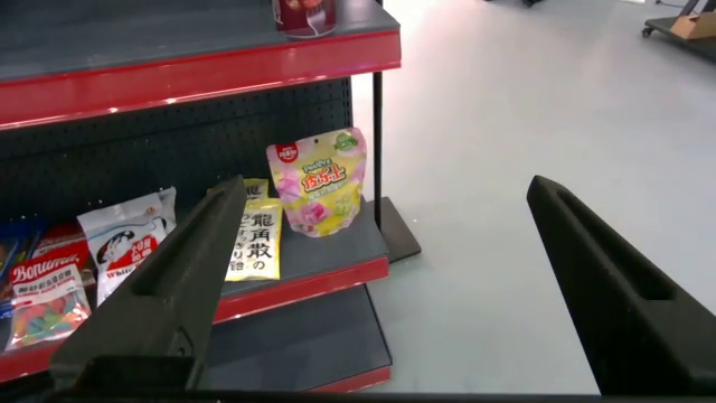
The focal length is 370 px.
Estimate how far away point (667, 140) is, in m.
1.830
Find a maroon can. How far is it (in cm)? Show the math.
Location: (304, 17)
Opposite edges: (275, 19), (336, 19)
Size in the image = 336 - 275 = 61 px
Actual size ~ 6.1 cm
Depth = focal length * actual size / size in the image = 370 * 6.1 / 61 = 37.0 cm
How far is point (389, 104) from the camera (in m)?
1.937
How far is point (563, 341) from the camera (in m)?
1.126
